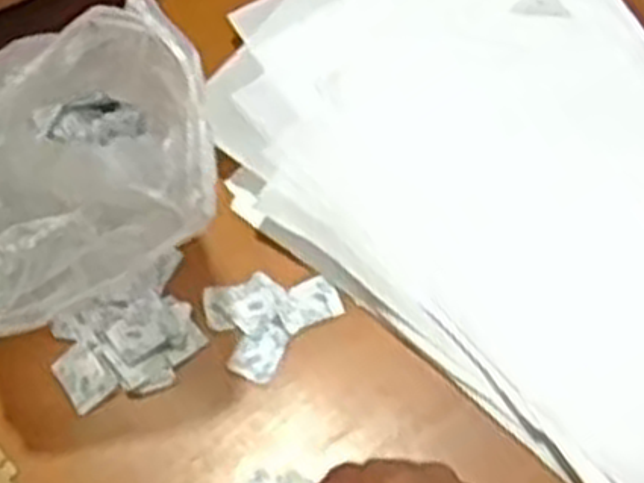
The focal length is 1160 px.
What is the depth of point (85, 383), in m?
0.73
